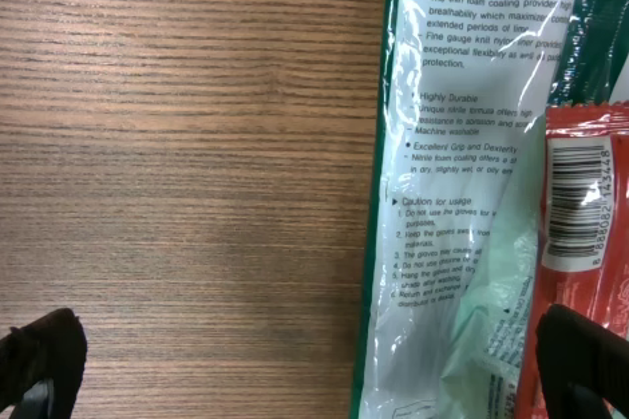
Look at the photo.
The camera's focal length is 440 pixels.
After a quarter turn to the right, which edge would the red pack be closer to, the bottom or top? Bottom.
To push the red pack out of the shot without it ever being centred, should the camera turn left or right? Left.
